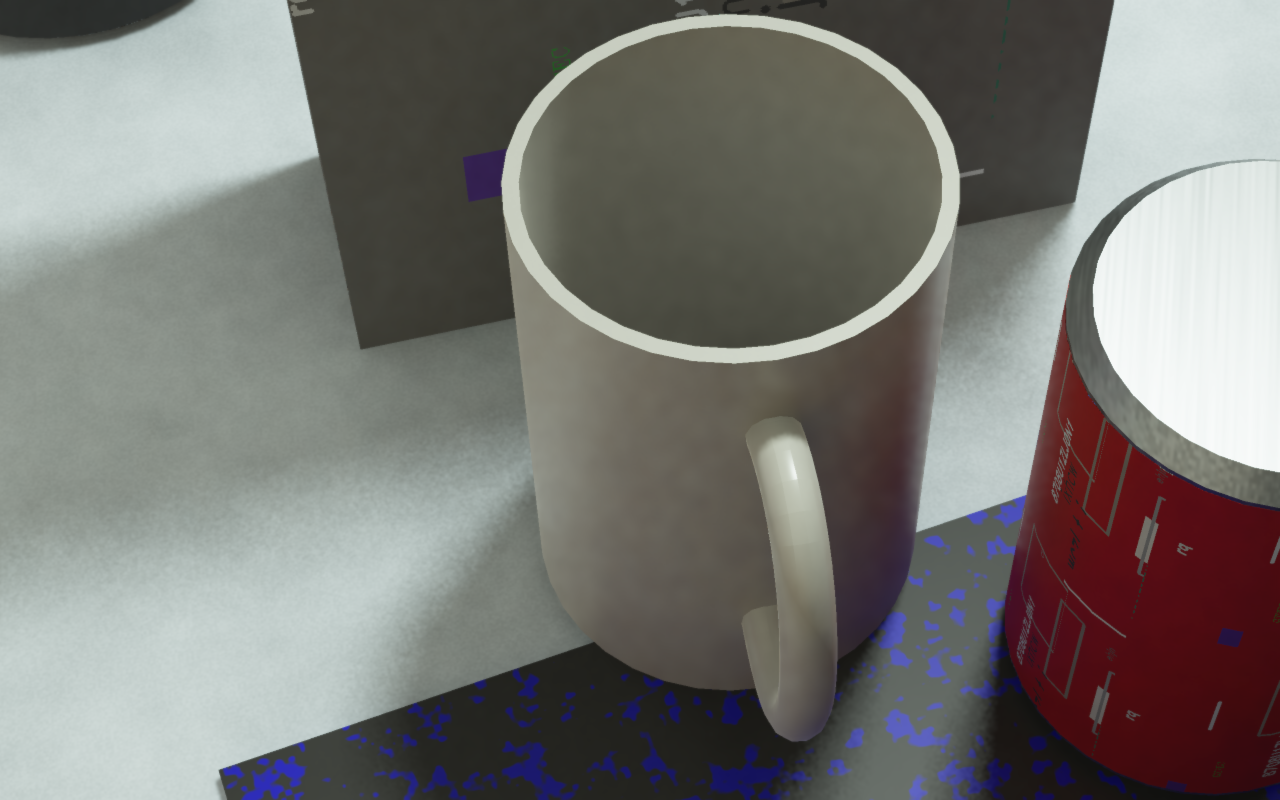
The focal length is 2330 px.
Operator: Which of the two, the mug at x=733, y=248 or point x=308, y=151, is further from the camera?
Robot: point x=308, y=151
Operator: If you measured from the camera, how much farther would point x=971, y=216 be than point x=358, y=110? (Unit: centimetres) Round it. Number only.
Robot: 8
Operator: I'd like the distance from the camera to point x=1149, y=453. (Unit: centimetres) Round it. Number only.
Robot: 38
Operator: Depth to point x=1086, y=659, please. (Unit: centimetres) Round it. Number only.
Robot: 43
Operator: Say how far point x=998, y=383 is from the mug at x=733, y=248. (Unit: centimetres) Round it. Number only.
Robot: 8
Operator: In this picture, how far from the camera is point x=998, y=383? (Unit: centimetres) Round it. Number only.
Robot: 52
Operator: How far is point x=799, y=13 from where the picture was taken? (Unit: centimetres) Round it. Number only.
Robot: 47
